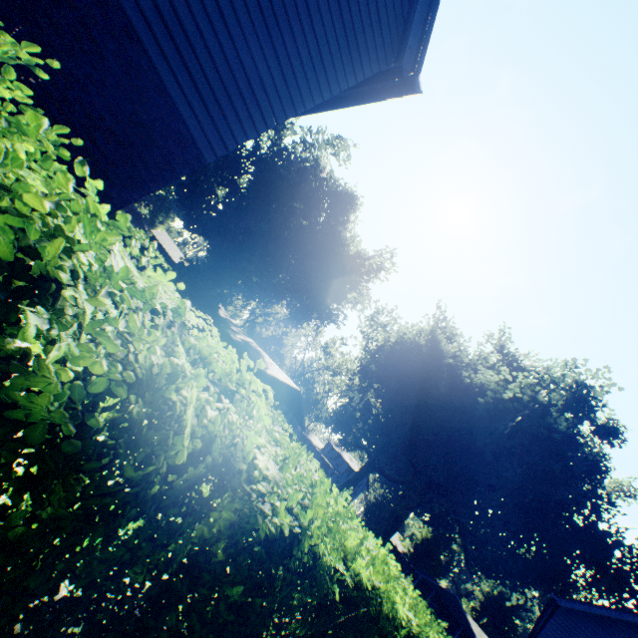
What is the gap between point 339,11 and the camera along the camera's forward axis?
4.33 m

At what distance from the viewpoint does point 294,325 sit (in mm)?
44281

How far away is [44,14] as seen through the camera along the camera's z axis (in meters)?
2.93

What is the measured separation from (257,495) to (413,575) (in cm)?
7073

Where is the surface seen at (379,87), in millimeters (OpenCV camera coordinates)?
(997, -3831, 5273)

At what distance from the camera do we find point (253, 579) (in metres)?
2.26

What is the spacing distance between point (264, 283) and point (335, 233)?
11.4 meters

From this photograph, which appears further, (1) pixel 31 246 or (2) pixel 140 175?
(2) pixel 140 175

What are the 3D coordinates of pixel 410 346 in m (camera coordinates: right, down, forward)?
(7.61, 2.29, 26.62)

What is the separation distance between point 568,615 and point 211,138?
21.9m

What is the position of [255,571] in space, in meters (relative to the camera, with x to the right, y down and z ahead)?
(-0.42, 1.67, 2.11)

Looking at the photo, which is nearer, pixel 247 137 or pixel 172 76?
pixel 172 76

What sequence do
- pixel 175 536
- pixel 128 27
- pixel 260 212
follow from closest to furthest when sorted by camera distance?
pixel 175 536 → pixel 128 27 → pixel 260 212

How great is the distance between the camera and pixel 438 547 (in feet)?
192

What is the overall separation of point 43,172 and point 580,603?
71.4 ft

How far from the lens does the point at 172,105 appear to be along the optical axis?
12.1ft

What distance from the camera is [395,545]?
5822 cm

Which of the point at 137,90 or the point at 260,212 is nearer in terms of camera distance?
the point at 137,90

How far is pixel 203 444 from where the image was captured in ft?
5.54

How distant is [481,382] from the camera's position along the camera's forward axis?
27.7 metres

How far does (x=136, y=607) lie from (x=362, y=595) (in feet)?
7.73

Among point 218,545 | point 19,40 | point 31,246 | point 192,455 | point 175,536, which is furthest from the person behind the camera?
point 19,40

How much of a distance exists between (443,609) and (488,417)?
47006mm
